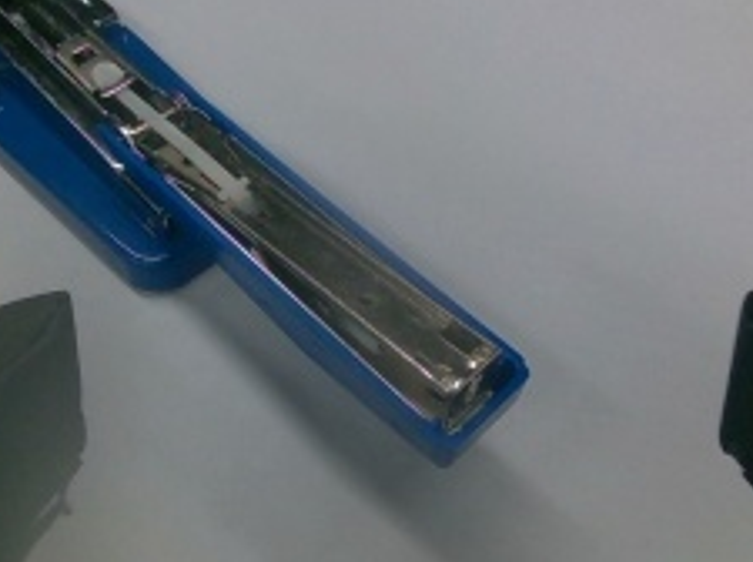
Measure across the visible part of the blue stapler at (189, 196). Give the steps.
Actual span: about 4.7 cm
Endpoints: (122, 276), (244, 133)
Span in pixels = sqrt((244 - 122)^2 + (276 - 133)^2) = 188 px
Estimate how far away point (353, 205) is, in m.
0.203
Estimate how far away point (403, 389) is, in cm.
13.3
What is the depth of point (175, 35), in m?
0.244
